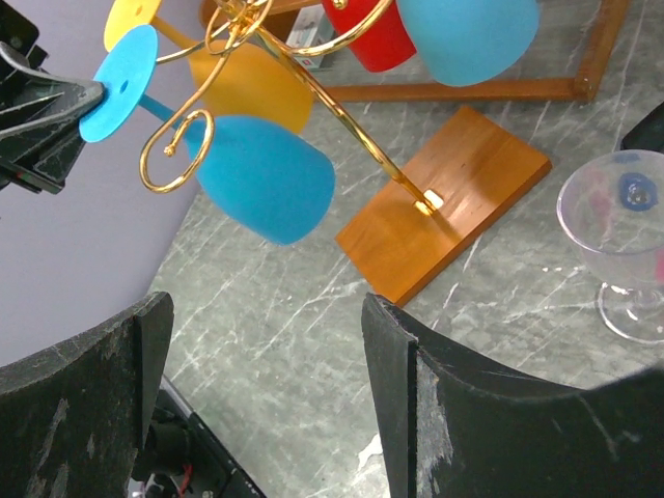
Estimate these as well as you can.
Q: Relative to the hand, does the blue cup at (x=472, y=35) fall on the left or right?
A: right
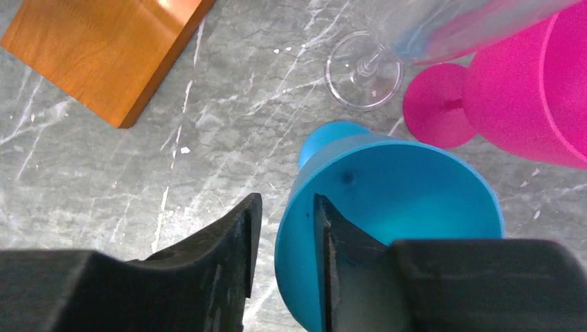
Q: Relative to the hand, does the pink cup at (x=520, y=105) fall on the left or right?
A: right
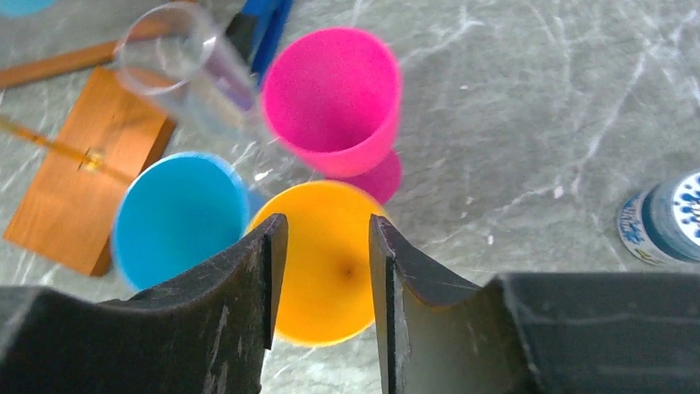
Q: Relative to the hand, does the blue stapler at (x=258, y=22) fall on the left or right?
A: left
